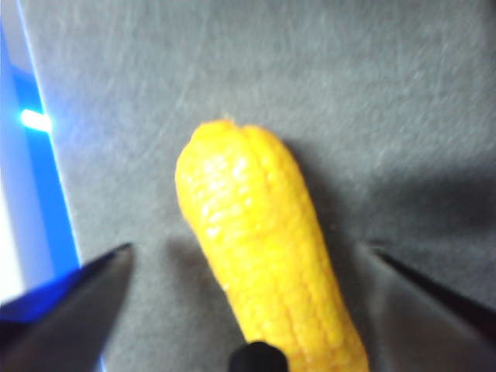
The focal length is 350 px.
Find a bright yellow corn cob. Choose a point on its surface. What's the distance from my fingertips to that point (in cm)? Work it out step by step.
Where the fingertips would meet: at (253, 252), depth ~ 13.4 cm
Bright yellow corn cob: at (245, 201), depth ~ 10.8 cm
Forward = object depth - fingertip depth = 10.8 - 13.4 = -2.6 cm
Right of the fingertips ~ -0.3 cm
Down from the fingertips ~ -2.1 cm
Straight-line distance = sqrt(forward**2 + right**2 + down**2) = sqrt((-2.6)**2 + (-0.3)**2 + (-2.1)**2) = 3.4 cm
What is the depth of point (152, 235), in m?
0.15
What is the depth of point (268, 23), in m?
0.14
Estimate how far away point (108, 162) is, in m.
0.14
